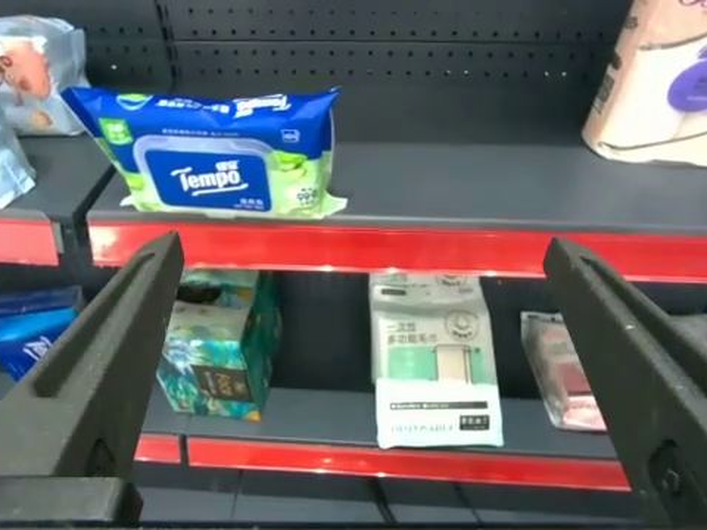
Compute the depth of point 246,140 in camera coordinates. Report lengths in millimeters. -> 352 mm
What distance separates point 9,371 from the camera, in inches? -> 33.2 in
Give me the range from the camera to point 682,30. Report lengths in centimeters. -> 40.8 cm
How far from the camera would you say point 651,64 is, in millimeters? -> 431 mm
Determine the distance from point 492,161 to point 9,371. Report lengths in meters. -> 0.889 m
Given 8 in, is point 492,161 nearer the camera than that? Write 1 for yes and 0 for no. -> 0
